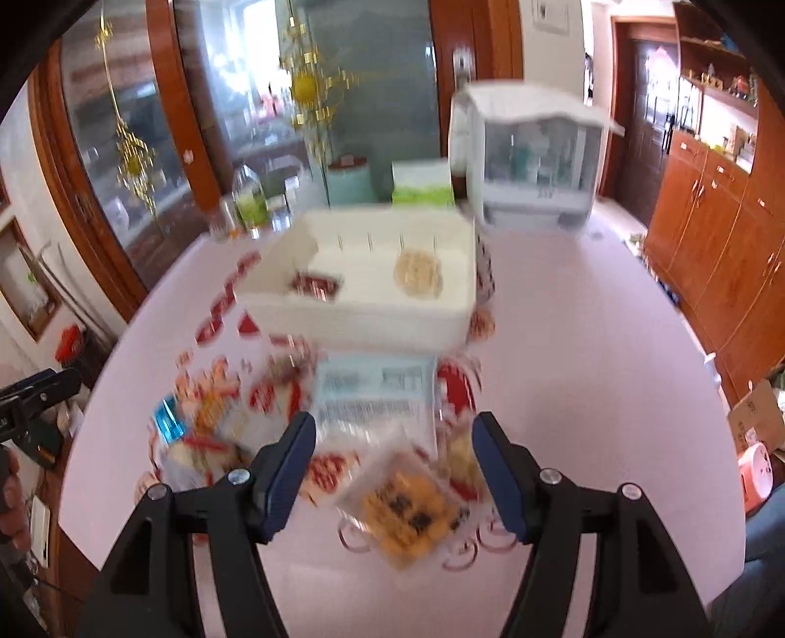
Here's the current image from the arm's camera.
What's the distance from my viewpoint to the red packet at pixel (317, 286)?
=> Approximately 47.5 cm.
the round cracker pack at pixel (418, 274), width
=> Approximately 7.4 cm.
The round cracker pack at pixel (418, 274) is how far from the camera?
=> Approximately 44.0 cm.
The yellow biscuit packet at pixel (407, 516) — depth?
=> Approximately 21.2 cm.
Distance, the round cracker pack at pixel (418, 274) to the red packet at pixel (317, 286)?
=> Approximately 16.6 cm.
